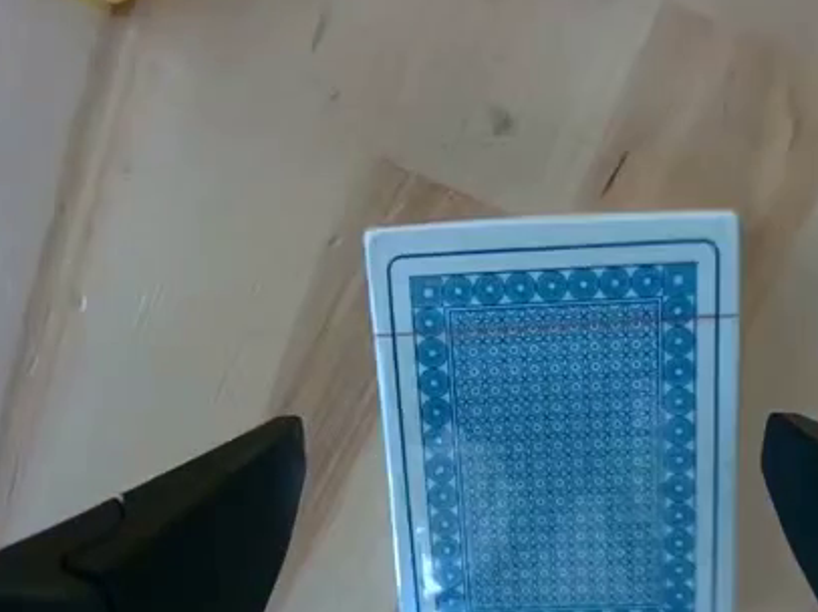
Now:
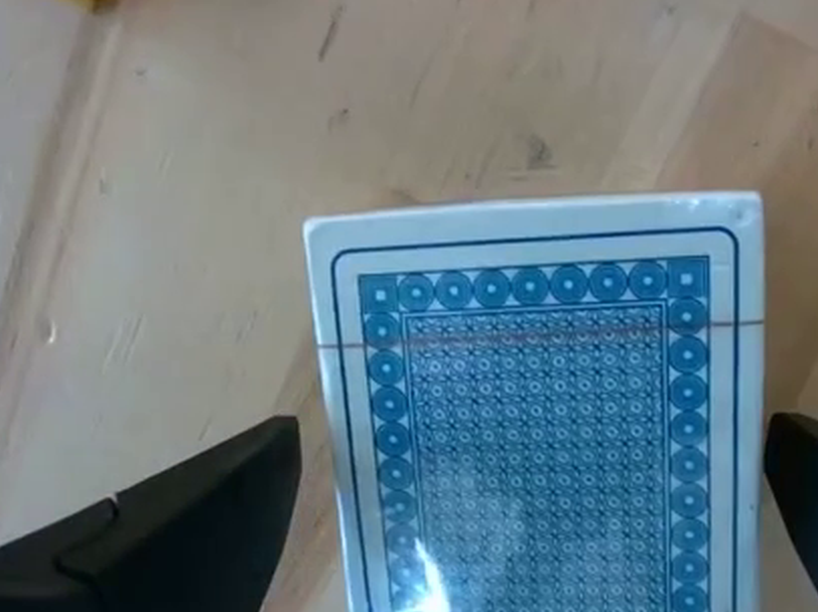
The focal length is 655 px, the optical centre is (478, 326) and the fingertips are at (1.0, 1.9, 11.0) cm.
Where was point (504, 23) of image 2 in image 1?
[469, 14]
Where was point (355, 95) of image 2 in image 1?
[345, 81]
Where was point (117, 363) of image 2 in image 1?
[145, 325]
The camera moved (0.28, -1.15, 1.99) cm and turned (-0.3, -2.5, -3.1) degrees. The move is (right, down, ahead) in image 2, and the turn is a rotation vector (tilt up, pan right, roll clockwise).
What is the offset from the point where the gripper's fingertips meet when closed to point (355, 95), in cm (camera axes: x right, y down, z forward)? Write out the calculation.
Same point in image 1: (345, 81)
Lens distortion: small
Without the rotation = (345, 81) rotated by (0.3, 2.5, 3.1) degrees = (388, 73)
Disparity in x = 388 - 355 = 33 px
Pixels from centre = 388 - 478 = -90 px
Depth = (focal length × move right - pixels from centre × move ahead) / disparity = (655 × 0.28 - (-90) × 1.99) / 33 = (183.4 - (-179.1)) / 33 = 362.5 / 33 = 11.0 cm
Right of the camera = (x - centre x) × depth / focal length = (355 - 478) × 11.0 / 655 = -2.1 cm
Down from the camera = (y - centre y) × depth / focal length = (95 - 326) × 11.0 / 655 = -3.9 cm
Offset = (right, down, depth) - fingertips = (-2.1, -3.9, 11.0) - (1.0, 1.9, 11.0) = (-3.1, -5.8, 0.0) cm
Would closing now pinch that exact spot? no
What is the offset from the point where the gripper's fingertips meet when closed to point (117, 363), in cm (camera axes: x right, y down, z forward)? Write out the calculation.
Same point in image 1: (145, 325)
Lens distortion: small
Without the rotation = (145, 325) rotated by (0.3, 2.5, 3.1) degrees = (181, 305)
Disparity in x = 181 - 117 = 64 px
Pixels from centre = 181 - 478 = -297 px
Depth = (focal length × move right - pixels from centre × move ahead) / disparity = (655 × 0.28 - (-297) × 1.99) / 64 = (183.4 - (-591.03)) / 64 = 774.43 / 64 = 12.1 cm
Right of the camera = (x - centre x) × depth / focal length = (117 - 478) × 12.1 / 655 = -6.7 cm
Down from the camera = (y - centre y) × depth / focal length = (363 - 326) × 12.1 / 655 = 0.7 cm
Offset = (right, down, depth) - fingertips = (-6.7, 0.7, 12.1) - (1.0, 1.9, 11.0) = (-7.7, -1.2, 1.1) cm
Would closing now pinch that exact spot? no
